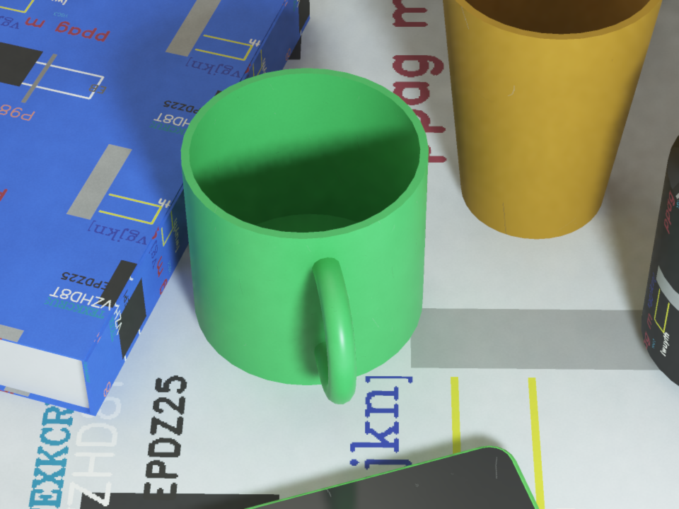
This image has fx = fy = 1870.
- Is the breadth of the mug at [306, 182] smaller than 5.9 cm?
[A] No
[B] Yes
- [A]
- How far is the mug at [306, 182] from where the picture was taken?
[A] 74 cm
[B] 38 cm
- [A]
